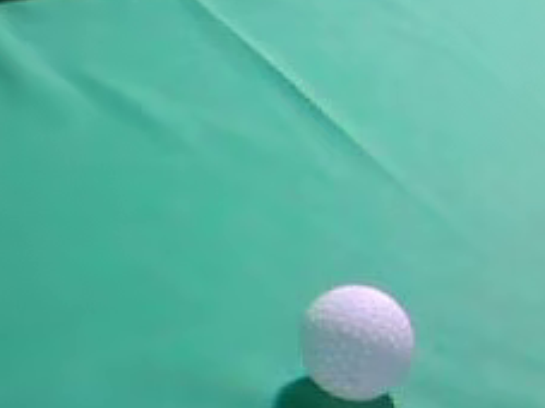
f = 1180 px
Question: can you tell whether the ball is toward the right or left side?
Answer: Right

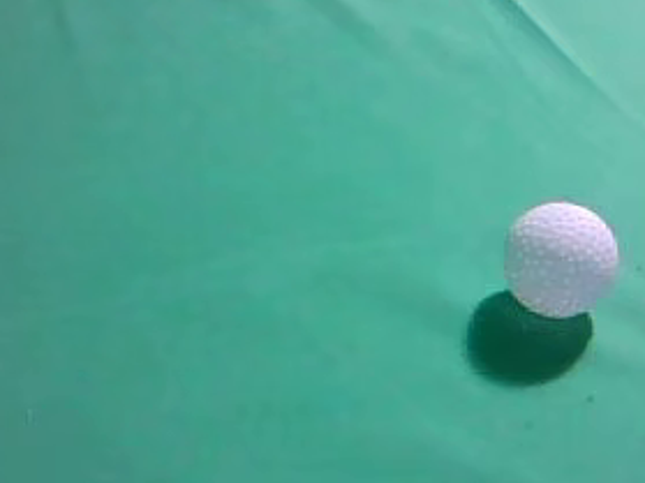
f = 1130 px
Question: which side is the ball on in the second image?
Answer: Right

